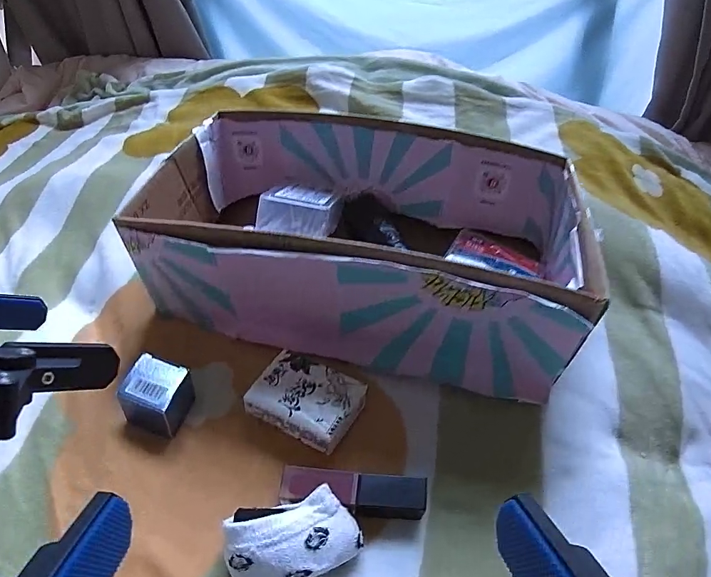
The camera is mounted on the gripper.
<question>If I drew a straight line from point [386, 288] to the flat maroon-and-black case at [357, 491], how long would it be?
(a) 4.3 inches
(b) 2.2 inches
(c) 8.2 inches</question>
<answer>a</answer>
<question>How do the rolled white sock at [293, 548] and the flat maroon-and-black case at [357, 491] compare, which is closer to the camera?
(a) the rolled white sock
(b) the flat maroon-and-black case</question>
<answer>a</answer>
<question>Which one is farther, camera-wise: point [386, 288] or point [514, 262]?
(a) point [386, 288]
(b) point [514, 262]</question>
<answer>b</answer>
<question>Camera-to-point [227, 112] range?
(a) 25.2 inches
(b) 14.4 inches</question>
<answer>b</answer>
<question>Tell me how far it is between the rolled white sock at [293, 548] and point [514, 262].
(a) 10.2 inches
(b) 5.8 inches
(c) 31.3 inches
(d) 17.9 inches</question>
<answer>a</answer>
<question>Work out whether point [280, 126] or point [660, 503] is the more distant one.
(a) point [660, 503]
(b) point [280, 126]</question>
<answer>b</answer>
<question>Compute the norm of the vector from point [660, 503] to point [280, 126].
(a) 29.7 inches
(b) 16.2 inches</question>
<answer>b</answer>
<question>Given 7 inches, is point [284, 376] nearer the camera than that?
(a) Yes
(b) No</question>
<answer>b</answer>
